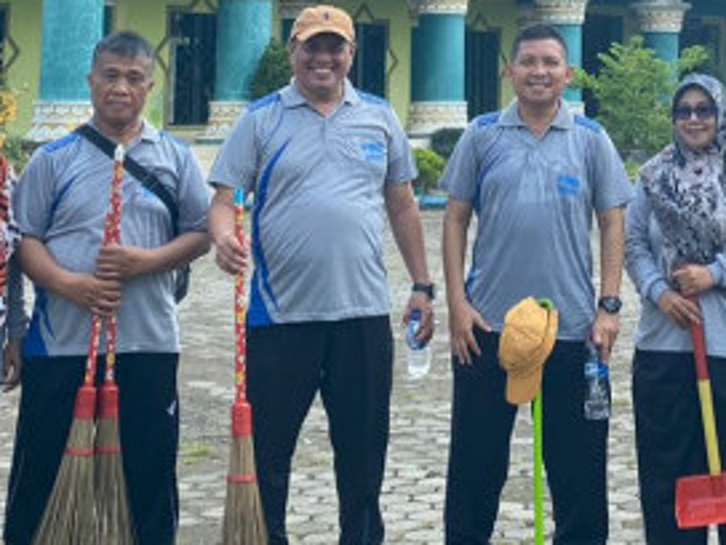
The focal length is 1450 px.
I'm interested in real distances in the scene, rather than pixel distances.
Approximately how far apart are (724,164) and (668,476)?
3.48 feet

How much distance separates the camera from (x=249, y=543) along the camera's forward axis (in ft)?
14.0

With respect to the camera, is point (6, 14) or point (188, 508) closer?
point (188, 508)

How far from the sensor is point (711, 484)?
4.59 m

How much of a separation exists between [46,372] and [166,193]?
660 millimetres

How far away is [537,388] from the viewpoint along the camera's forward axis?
4604 millimetres

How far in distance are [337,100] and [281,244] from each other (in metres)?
0.52

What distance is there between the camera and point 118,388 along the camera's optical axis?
15.5 feet

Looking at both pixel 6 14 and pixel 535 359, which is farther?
pixel 6 14

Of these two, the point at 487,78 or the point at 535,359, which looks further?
the point at 487,78

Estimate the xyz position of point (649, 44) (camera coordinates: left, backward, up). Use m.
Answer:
(-5.42, -26.89, 4.33)

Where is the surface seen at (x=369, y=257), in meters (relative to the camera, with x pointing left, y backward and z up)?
(-0.03, -4.72, 0.05)

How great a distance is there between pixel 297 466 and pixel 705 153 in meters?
2.76

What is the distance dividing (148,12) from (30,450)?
19485 mm

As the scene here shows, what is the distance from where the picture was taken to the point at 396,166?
193 inches

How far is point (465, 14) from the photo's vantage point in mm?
24742

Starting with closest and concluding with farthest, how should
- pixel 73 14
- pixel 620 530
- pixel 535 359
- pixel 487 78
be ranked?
pixel 535 359
pixel 620 530
pixel 73 14
pixel 487 78

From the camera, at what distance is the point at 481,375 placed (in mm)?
4809

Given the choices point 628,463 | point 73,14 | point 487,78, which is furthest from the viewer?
point 487,78

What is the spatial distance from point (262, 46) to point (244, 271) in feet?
55.8

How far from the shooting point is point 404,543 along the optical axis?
5.54m

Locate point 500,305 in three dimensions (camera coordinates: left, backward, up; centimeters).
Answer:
(-46, -480, -11)

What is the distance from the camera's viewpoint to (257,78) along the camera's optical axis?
2106 centimetres
